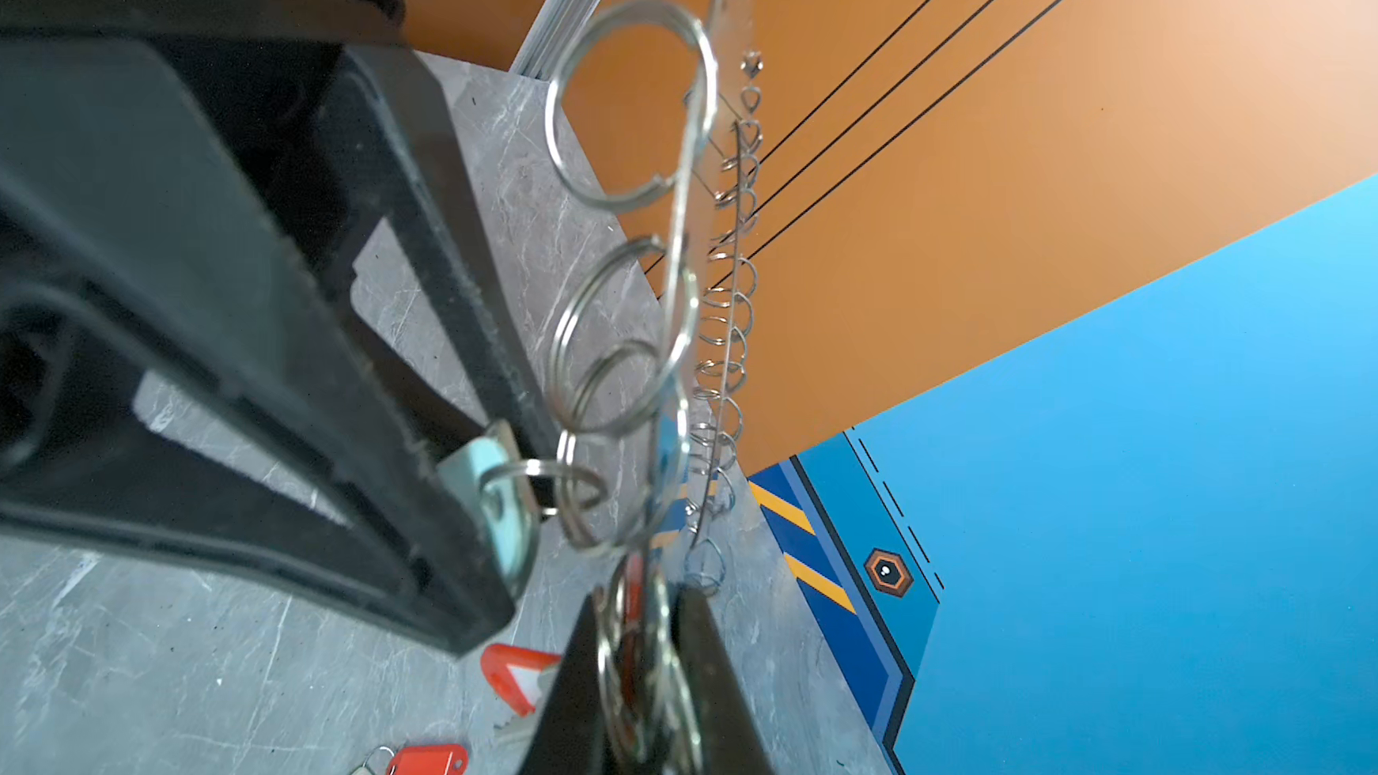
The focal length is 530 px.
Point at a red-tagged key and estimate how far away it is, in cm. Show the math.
Position in the image: (427, 767)
Edges: (387, 770), (467, 764)
Size in the image = sqrt((467 - 387)^2 + (770 - 764)^2) = 80 px
Physical size: about 4.7 cm
Depth = focal length * physical size / size in the image = 530 * 4.7 / 80 = 31.1 cm
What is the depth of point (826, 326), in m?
0.56
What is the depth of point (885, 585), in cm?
55.1
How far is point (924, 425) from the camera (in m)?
0.51
